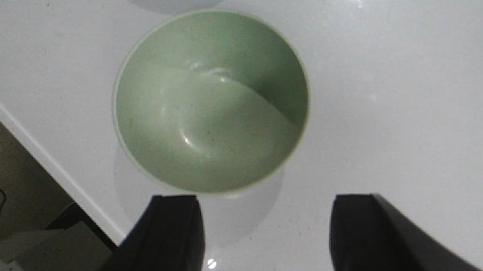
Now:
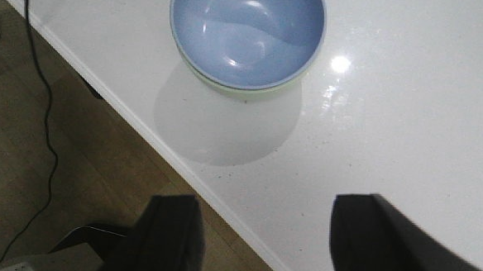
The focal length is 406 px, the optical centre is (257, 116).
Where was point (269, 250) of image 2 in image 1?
out of view
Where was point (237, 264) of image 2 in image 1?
hidden
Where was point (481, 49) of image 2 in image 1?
out of view
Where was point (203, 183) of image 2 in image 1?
out of view
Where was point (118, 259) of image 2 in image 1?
on the gripper
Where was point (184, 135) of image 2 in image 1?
hidden
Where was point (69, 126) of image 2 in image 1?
hidden
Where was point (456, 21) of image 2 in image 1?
out of view
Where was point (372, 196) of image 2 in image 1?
on the gripper
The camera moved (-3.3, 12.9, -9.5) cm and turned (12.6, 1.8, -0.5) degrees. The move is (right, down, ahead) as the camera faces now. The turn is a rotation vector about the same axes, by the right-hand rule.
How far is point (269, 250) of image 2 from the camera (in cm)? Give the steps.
Same point in image 1: out of view, so can't triangulate
Depth ≈ 34.6 cm
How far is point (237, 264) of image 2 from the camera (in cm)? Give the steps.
Same point in image 1: hidden, so can't triangulate
Depth ≈ 104.9 cm
